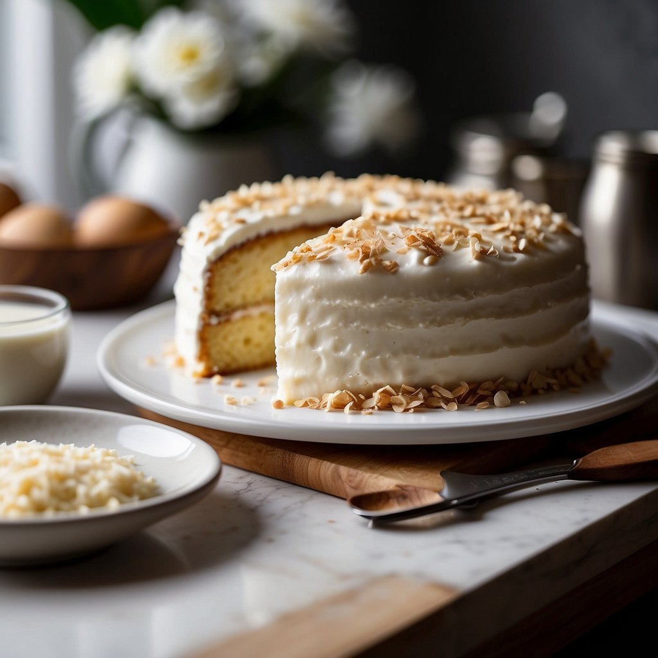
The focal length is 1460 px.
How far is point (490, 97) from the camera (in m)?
1.264
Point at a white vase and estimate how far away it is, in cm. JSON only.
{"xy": [168, 162], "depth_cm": 110.6}
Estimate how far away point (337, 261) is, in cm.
76.5
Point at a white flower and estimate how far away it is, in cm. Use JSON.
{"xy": [178, 50], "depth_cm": 103.8}
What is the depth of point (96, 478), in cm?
66.3
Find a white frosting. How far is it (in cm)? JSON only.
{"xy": [405, 302], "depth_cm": 75.8}
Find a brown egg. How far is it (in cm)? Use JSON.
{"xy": [117, 222], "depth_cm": 97.5}
